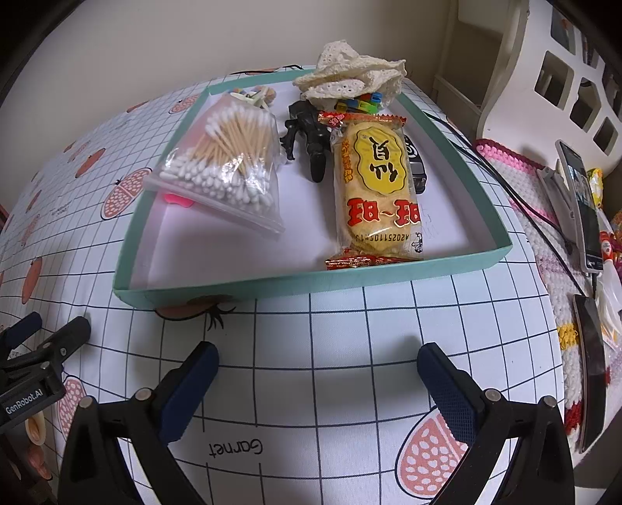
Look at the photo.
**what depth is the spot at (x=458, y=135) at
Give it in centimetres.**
20.7 cm.

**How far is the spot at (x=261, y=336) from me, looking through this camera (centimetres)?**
It's 11.7 cm away.

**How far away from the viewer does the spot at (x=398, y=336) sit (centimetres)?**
It's about 11.6 cm away.

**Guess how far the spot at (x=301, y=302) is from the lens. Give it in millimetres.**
The depth is 124 mm.

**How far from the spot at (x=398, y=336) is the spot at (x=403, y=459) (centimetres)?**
Estimated: 6.7 cm.

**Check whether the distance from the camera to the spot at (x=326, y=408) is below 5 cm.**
No.

